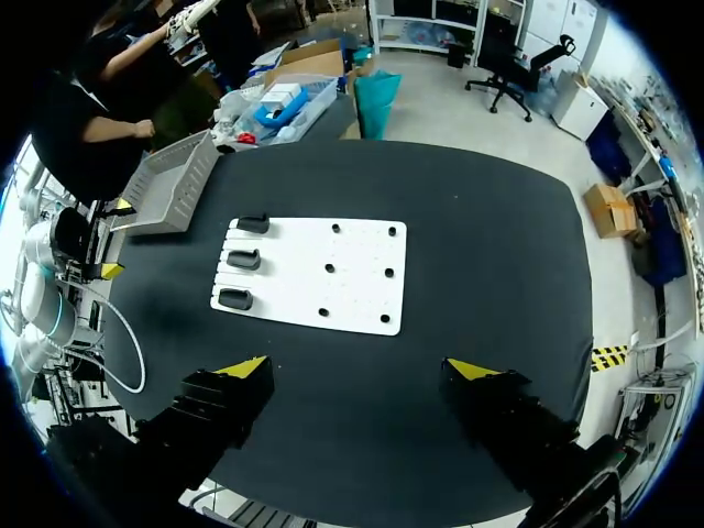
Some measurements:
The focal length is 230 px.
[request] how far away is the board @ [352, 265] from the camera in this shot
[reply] 0.317m
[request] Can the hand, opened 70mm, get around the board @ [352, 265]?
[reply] no
